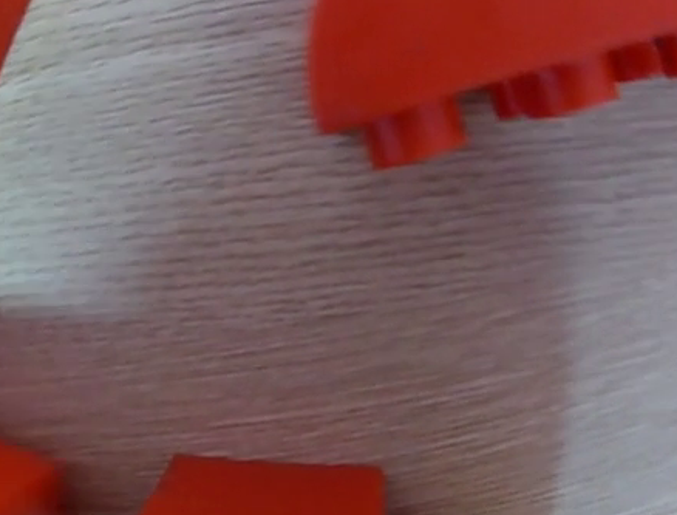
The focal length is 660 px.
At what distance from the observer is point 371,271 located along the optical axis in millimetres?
85

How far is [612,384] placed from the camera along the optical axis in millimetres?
87

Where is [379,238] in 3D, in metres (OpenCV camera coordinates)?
(0.005, -0.002, 0.084)

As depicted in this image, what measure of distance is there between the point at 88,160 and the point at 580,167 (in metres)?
0.07

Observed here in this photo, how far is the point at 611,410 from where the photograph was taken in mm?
88

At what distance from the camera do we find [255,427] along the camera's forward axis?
0.09m

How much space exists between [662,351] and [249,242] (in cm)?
6.1

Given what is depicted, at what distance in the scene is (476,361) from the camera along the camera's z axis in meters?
0.09

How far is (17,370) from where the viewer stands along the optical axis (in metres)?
0.09

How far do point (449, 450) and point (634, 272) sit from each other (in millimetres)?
36

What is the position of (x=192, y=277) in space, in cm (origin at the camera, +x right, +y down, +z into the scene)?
(-2.0, 0.3, 8.7)

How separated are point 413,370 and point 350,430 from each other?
0.01 metres

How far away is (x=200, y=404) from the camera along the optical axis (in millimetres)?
90

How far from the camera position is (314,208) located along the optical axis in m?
0.08

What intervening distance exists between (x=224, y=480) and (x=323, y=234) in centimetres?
3.6

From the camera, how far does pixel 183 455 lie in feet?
0.30

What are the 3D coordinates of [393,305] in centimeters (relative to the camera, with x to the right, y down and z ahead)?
(0.7, 0.6, 8.6)
